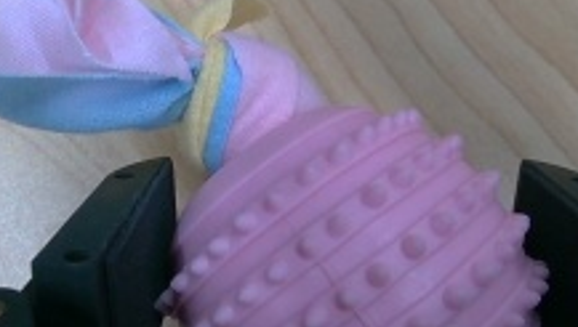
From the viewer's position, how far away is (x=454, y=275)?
0.068m

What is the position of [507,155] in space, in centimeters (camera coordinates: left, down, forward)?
(-4.9, -0.2, 12.8)

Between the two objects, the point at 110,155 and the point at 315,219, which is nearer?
the point at 315,219

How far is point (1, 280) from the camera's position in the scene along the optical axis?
119mm

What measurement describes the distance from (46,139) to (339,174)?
8.0 centimetres

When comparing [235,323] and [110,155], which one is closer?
[235,323]

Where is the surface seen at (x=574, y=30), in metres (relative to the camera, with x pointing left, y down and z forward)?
(-0.067, -0.031, 0.135)

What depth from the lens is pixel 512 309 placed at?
71 mm

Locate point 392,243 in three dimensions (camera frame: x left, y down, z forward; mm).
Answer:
(-12, 9, 68)

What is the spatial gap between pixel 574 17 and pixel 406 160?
0.290 feet

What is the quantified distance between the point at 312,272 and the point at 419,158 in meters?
0.020

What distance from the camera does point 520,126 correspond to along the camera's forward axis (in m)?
0.129

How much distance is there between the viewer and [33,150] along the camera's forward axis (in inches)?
4.93

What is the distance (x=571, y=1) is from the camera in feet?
0.447

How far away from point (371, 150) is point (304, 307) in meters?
0.021

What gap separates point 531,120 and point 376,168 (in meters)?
0.073

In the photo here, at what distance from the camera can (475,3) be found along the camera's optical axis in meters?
0.136

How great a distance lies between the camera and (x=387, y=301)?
0.066m

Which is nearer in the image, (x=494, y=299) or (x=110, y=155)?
(x=494, y=299)

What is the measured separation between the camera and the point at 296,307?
2.65 inches
